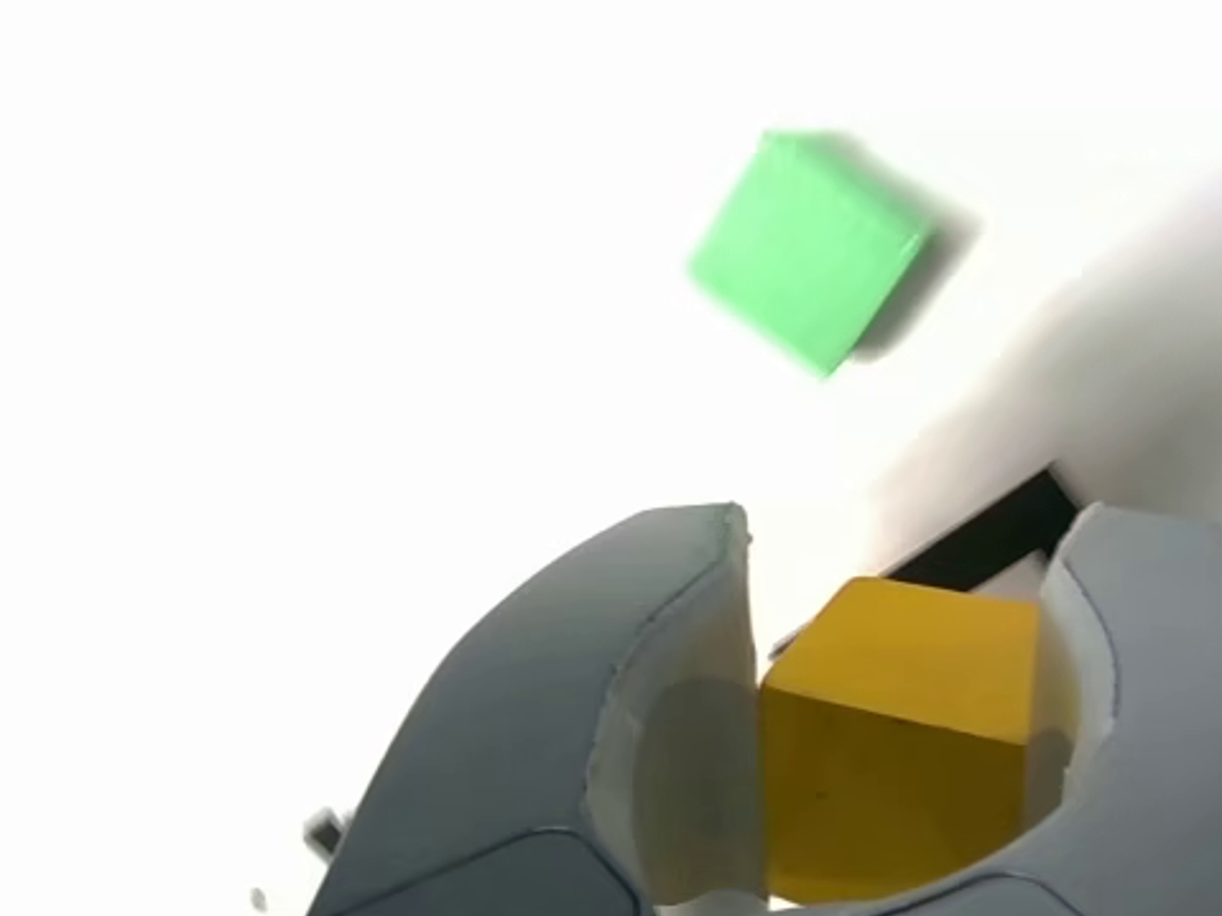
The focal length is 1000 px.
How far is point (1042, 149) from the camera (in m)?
0.230
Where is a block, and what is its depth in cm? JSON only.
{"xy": [809, 246], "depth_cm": 22.8}
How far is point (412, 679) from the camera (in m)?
0.326
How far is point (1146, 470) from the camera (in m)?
0.254
